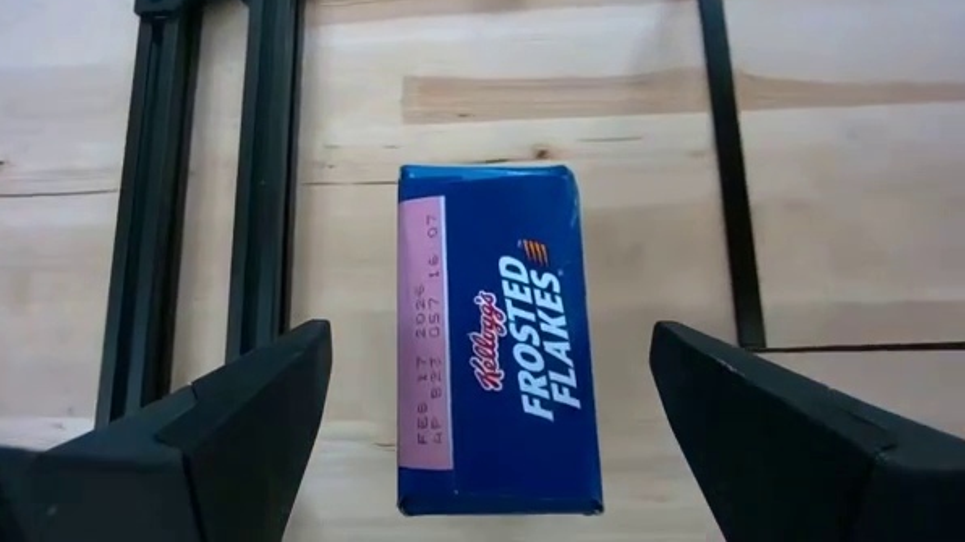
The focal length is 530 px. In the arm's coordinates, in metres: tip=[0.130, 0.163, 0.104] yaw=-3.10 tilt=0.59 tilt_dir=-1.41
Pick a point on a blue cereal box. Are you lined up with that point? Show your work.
Blue cereal box: at (496, 385)
Spot straight below the gripper: (498, 346)
Offset right in the picture ≈ -0.001 m
Offset up in the picture ≈ -0.008 m
Picture right, in the arm's axes = (cos(yaw), sin(yaw)) = (cos(-3.10), sin(-3.10)) = (-0.999, -0.042)
Picture up, in the arm's axes = (-sin(yaw), cos(yaw)) = (0.042, -0.999)
Move = offset right * picture right + offset up * picture up = -0.001 * (-0.999, -0.042) + (-0.008) * (0.042, -0.999) = (0.001, 0.008) m
Target = tip + move = (0.130, 0.163) + (0.001, 0.008) = (0.131, 0.171) m
Distance to move = sqrt(0.001^2 + 0.008^2) = 0.008 m
Lined up (within 0.02 m)? 0.008 < 0.02, so yes
